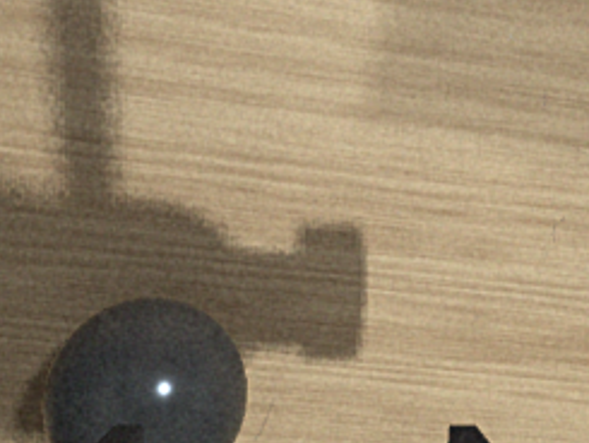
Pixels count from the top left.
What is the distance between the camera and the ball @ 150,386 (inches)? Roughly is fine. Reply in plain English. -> 8 in or so.
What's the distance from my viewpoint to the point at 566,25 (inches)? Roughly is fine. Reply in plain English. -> Somewhere near 8 in.
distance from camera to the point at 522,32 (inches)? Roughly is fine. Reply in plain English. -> I'd say 8 in.
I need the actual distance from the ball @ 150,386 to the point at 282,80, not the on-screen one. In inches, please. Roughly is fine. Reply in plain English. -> That's roughly 4 in.
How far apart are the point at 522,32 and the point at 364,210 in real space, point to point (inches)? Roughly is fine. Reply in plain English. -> Approximately 3 in.
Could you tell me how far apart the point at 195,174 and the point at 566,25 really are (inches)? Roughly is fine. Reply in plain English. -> They're about 5 in apart.
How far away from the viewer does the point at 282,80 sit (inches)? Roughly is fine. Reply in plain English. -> 9 in, roughly.
